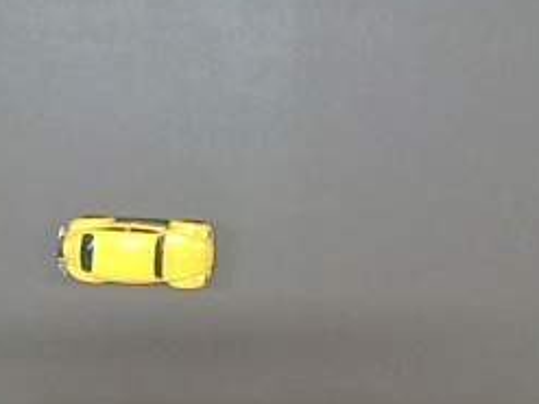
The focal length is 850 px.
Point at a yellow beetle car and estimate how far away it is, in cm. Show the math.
Position in the image: (103, 250)
Edge pixels: (57, 247), (212, 256)
Apparent span = √((212 − 57)² + (256 − 247)²) = 155 px
Physical span ≈ 10.8 cm
Depth = focal length × physical span ÷ apparent span = 850 × 10.8 ÷ 155 = 59.2 cm
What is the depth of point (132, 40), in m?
0.606
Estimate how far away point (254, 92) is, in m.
0.612
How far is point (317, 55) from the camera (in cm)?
61.2
